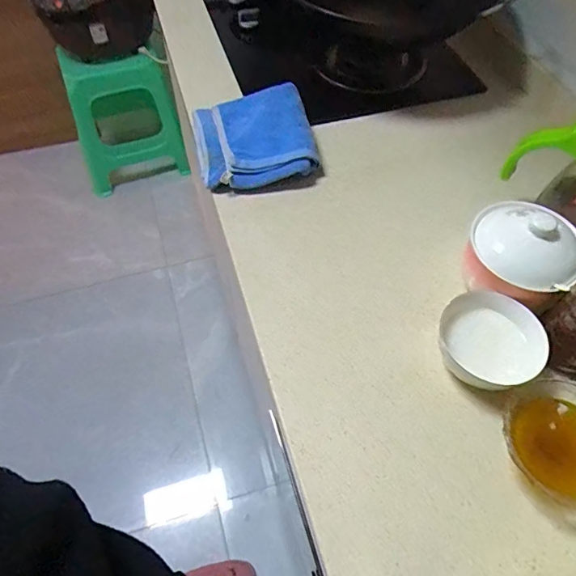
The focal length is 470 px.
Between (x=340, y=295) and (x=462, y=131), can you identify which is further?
(x=462, y=131)

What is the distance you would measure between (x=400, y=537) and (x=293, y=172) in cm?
47.3

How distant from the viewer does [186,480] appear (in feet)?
4.007

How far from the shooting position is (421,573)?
1.398 feet

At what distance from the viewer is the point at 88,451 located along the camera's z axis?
1.235 meters

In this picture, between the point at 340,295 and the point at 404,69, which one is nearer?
the point at 340,295

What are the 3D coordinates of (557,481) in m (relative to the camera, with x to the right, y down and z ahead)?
(0.260, 0.187, 0.451)

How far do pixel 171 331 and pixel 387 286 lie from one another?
1.008m

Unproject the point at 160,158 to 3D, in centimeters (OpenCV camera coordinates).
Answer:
(-45.8, -46.4, 168.3)

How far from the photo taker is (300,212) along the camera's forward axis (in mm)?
651

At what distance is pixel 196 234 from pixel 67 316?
0.506m

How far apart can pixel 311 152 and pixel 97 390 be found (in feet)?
3.272

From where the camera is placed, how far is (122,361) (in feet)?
4.572

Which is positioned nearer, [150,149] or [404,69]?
[404,69]

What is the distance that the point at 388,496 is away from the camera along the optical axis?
46.0 cm

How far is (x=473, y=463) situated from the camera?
0.471m

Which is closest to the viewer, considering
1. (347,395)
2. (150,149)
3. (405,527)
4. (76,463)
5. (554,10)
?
(405,527)

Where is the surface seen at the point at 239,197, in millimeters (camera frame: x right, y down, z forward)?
(-69, -129, 669)

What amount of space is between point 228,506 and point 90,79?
1.197 metres

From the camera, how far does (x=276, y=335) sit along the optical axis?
54.3 cm

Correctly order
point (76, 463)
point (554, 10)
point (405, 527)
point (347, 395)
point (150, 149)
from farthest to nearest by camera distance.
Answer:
point (150, 149) > point (76, 463) > point (554, 10) > point (347, 395) > point (405, 527)

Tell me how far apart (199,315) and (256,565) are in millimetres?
710

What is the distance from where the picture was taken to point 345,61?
817 millimetres
